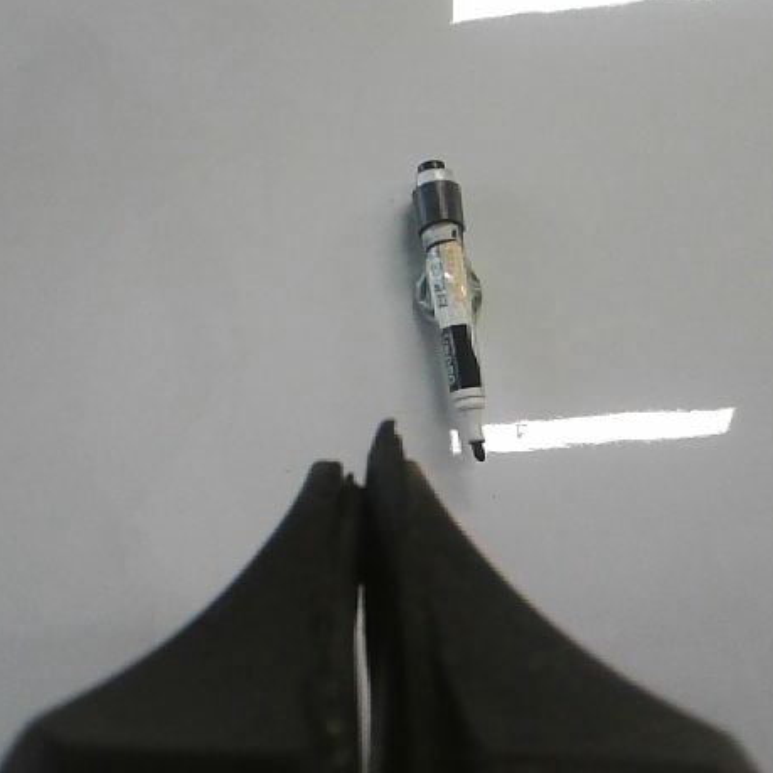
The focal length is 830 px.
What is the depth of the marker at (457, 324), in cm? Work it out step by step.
Actual size: about 13.2 cm
Endpoints: (429, 160), (481, 460)
Apparent size = sqrt((481 - 429)^2 + (460 - 160)^2) = 304 px
Distance = focal length * actual size / apparent size = 830 * 13.2 / 304 = 36.0 cm
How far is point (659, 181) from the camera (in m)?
0.382
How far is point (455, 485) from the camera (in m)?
0.361
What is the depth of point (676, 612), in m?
0.348
